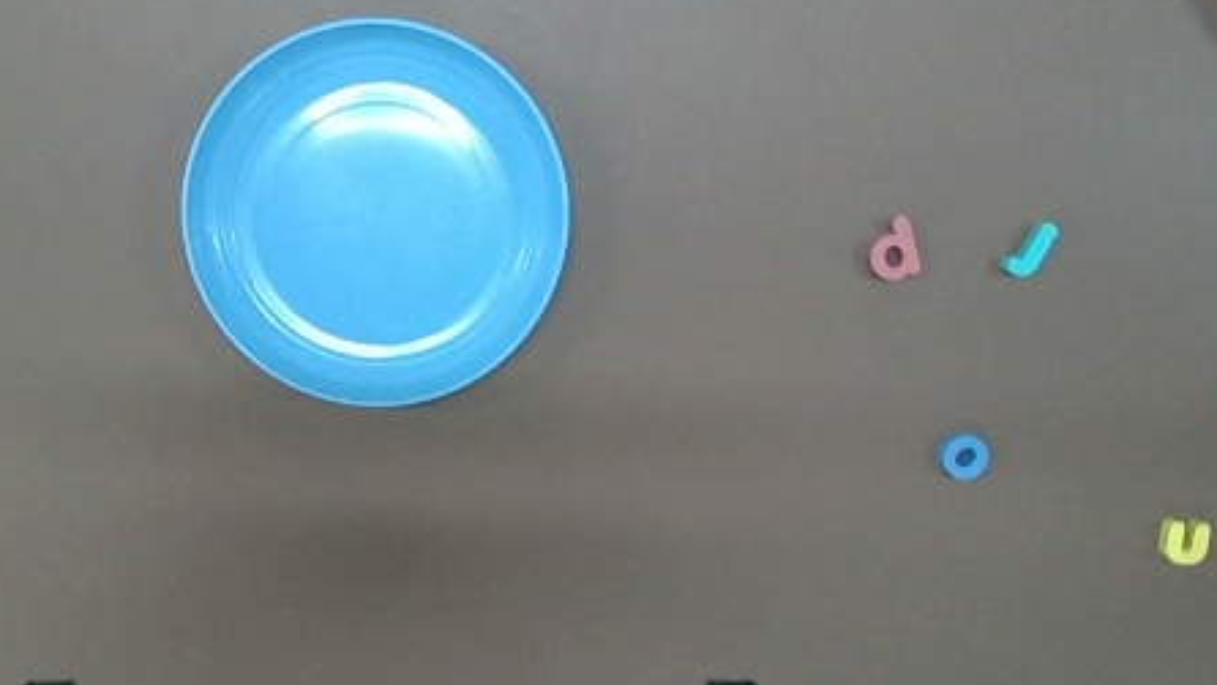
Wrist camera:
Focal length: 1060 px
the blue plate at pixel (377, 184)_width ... 19.6 cm
